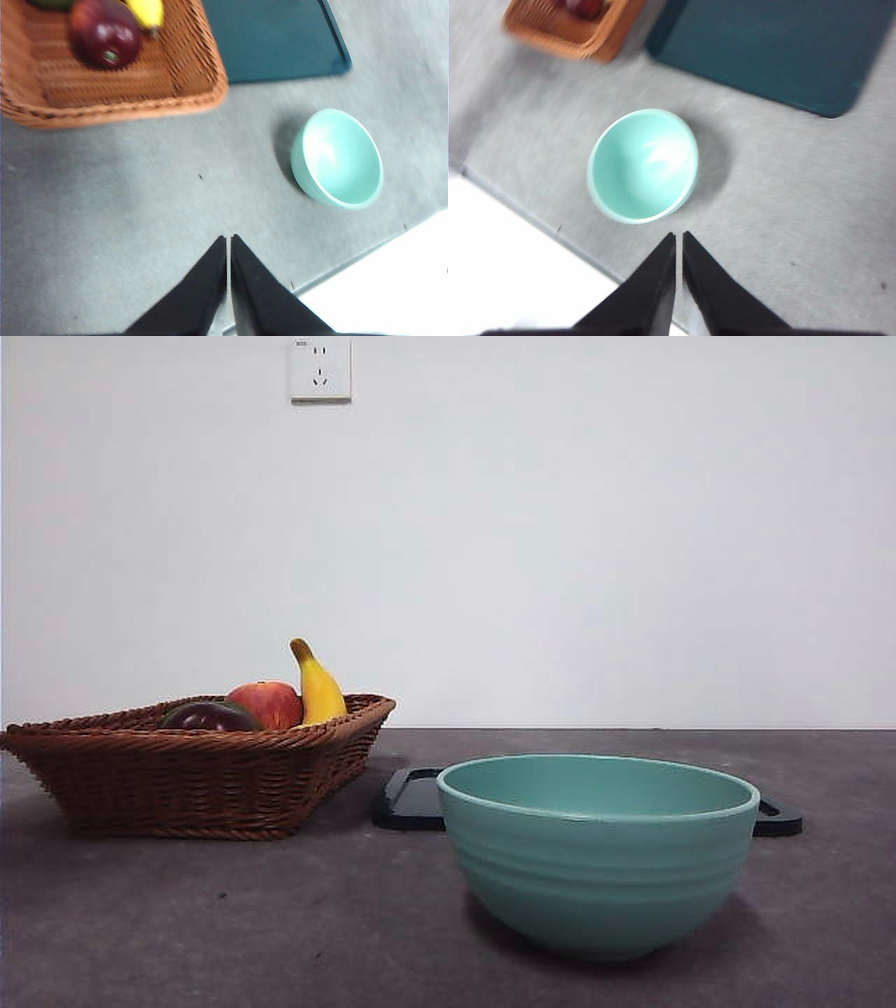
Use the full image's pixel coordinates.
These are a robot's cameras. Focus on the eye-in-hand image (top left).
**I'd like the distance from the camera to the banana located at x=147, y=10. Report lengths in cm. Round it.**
32

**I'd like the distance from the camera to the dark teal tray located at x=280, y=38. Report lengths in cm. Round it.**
46

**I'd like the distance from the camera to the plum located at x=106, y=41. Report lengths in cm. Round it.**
28

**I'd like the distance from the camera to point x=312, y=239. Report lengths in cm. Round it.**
39

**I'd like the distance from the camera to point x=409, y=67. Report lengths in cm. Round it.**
60

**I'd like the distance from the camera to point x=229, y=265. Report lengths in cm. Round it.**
16

